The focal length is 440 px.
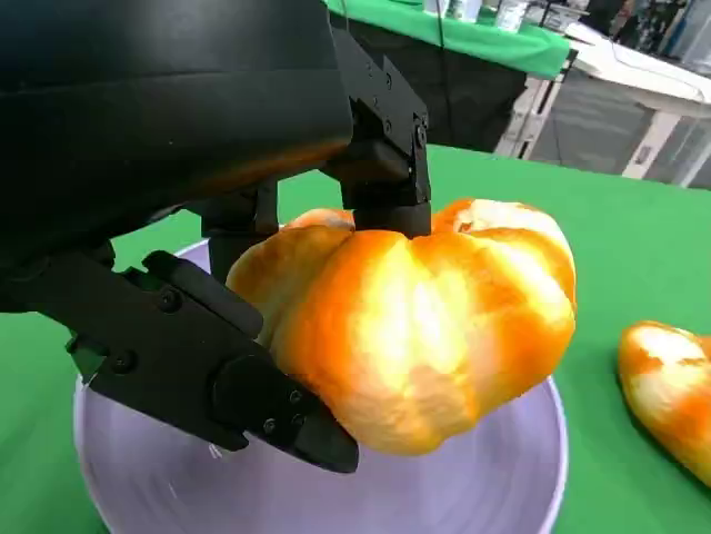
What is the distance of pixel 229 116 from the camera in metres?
0.066

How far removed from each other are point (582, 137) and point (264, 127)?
11.091 ft

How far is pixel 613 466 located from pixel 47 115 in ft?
0.778

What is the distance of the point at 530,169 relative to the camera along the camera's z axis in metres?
0.484

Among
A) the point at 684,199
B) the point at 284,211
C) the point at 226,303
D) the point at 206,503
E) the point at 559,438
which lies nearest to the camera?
the point at 226,303

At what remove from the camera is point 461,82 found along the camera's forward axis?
0.862 meters

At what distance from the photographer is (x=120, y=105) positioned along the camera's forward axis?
56 mm

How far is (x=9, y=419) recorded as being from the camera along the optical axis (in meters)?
0.163

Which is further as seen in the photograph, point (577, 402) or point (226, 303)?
point (577, 402)

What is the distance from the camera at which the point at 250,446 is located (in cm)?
17.0

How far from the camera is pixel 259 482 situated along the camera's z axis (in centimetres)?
16.0

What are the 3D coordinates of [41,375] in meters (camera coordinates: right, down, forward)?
(-0.132, 0.044, 0.179)

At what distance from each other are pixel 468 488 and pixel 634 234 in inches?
13.03

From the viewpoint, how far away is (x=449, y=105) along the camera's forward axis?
88.4cm

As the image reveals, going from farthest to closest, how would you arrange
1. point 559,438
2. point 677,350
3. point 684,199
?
point 684,199
point 677,350
point 559,438

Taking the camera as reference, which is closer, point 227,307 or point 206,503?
point 227,307

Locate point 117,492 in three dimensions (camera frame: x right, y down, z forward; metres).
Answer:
(-0.074, 0.068, 0.132)

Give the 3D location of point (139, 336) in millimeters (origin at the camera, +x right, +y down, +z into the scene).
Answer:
(-38, 12, 75)

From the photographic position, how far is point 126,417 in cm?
15.6

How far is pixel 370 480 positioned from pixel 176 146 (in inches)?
5.86

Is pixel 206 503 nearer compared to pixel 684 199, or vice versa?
pixel 206 503

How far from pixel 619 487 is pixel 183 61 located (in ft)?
0.740
